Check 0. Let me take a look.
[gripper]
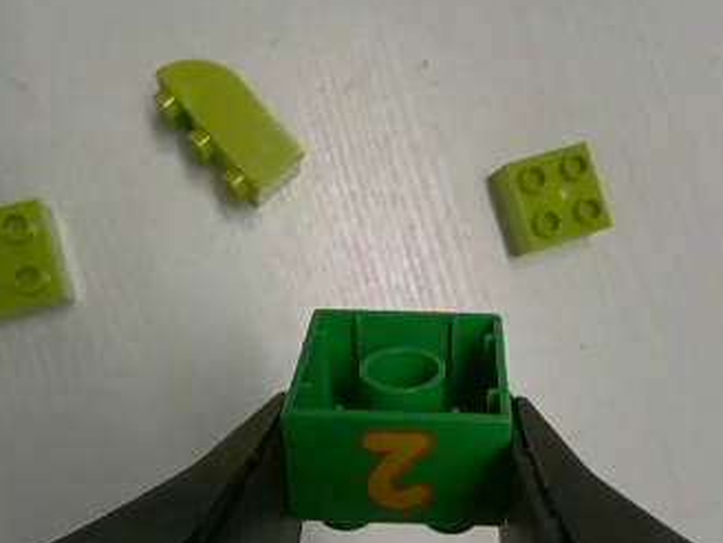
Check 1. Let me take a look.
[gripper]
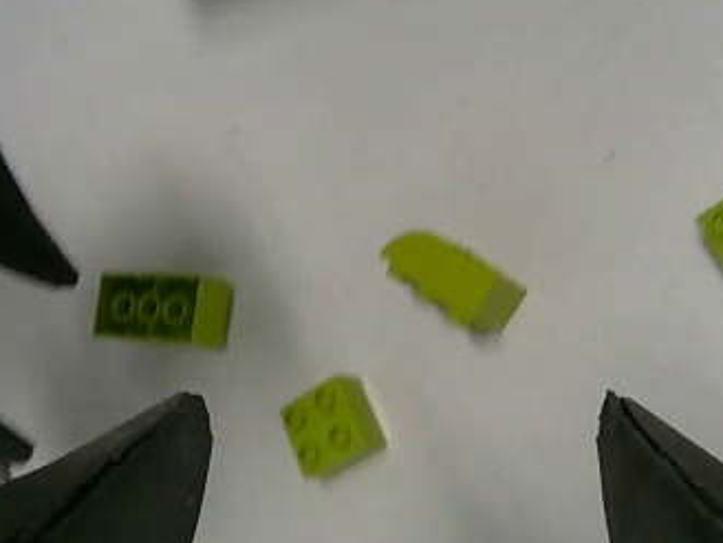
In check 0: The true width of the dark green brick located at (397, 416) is 0.032 meters.
